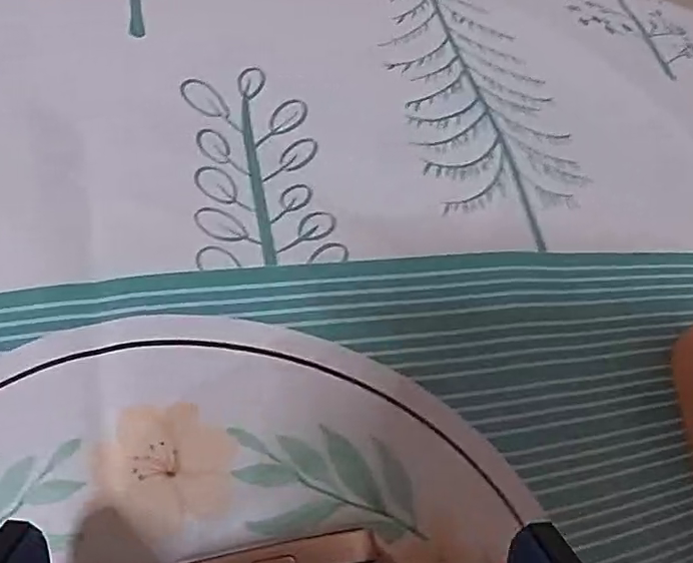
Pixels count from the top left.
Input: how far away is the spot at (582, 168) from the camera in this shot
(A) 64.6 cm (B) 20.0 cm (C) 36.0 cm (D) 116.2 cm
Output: B
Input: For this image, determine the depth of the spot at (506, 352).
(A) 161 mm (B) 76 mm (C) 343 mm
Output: A
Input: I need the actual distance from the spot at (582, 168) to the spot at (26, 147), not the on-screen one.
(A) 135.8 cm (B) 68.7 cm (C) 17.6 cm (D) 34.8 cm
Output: C
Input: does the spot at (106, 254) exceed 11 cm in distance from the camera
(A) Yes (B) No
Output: A
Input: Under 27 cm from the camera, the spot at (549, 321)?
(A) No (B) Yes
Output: B
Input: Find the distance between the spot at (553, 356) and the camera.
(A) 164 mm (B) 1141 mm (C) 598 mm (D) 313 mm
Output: A
